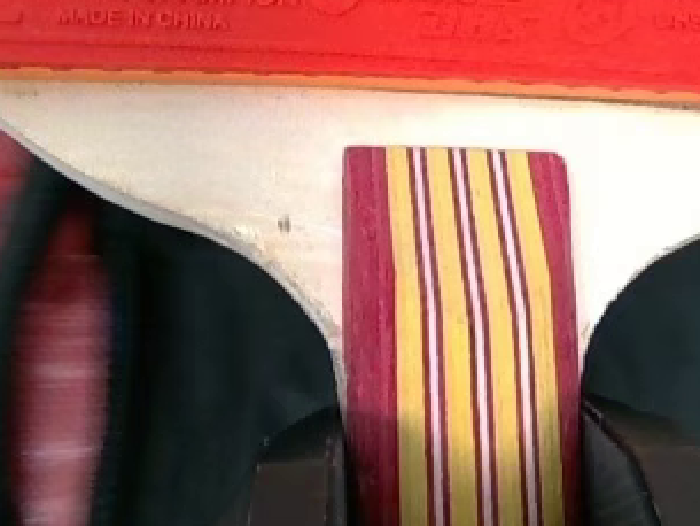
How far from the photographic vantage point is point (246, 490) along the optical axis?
0.076 metres

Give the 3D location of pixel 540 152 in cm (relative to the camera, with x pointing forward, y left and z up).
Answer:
(10.0, -2.1, 1.2)

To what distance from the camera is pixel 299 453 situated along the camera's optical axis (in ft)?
0.266

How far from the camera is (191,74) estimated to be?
0.101 meters

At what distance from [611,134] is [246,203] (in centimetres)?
4.2

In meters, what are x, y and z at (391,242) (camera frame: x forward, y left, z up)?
(0.095, -0.004, 0.002)

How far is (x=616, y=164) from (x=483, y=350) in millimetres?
30

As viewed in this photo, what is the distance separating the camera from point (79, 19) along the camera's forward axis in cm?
10.1

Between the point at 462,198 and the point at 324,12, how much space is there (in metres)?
0.026

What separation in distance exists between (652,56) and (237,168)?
50 mm

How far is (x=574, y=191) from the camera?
10.2cm

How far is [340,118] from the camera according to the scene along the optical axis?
10.2 centimetres

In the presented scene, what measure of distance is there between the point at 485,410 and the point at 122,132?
49 mm

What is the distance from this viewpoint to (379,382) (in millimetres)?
88

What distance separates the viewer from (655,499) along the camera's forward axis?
69 millimetres

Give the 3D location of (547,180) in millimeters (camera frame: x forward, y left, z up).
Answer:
(99, -21, 9)

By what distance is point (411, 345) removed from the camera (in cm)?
8.9
